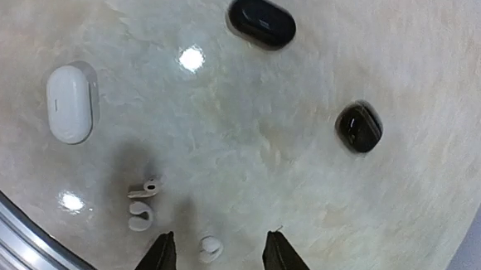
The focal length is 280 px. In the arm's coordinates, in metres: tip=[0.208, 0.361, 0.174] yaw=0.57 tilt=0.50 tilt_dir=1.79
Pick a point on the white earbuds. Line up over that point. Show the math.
White earbuds: at (211, 248)
Where the gripper would land: (185, 165)
Gap right in the picture ~ 0.021 m
Gap up in the picture ~ -0.084 m
Picture right, in the arm's axes = (cos(yaw), sin(yaw)) = (cos(0.57), sin(0.57)) = (0.842, 0.540)
Picture up, in the arm's axes = (-sin(yaw), cos(yaw)) = (-0.540, 0.842)
Move = gap right * picture right + gap up * picture up = 0.021 * (0.842, 0.540) + (-0.084) * (-0.540, 0.842) = (0.063, -0.059) m
Target = tip + move = (0.208, 0.361) + (0.063, -0.059) = (0.271, 0.302) m
Distance to move = sqrt(0.063**2 + (-0.059)**2) = 0.086 m
Lined up before moving (within 0.02 m)? 0.086 >= 0.02, so no
